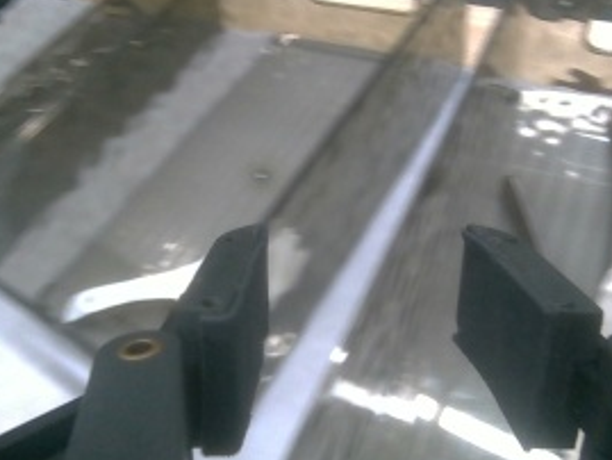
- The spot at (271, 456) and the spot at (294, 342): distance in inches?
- 1.9 in
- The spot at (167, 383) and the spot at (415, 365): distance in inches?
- 6.5 in
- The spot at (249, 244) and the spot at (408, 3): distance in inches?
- 10.5 in
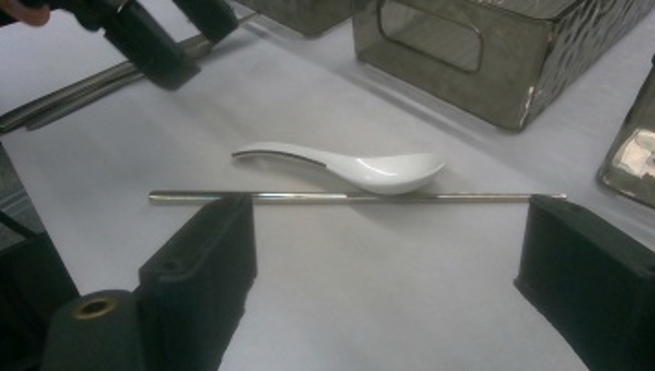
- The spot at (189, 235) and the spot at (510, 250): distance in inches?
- 6.7 in
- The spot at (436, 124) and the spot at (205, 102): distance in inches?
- 6.9 in
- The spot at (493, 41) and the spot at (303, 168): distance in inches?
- 5.3 in
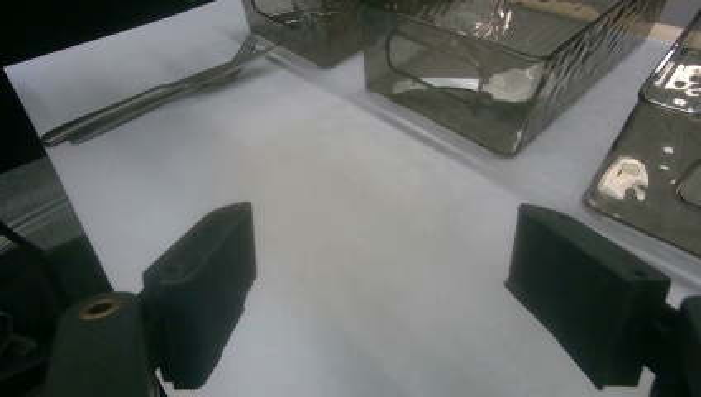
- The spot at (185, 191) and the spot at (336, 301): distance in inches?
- 5.6 in
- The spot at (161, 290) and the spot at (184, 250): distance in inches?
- 0.5 in
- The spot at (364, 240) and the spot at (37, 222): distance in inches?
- 58.0 in
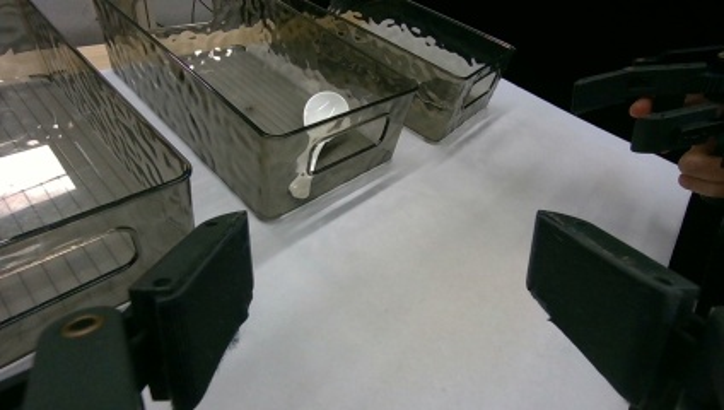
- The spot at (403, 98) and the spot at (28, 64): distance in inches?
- 12.6 in
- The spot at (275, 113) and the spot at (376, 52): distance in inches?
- 4.7 in
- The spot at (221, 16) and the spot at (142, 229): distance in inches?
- 13.1 in
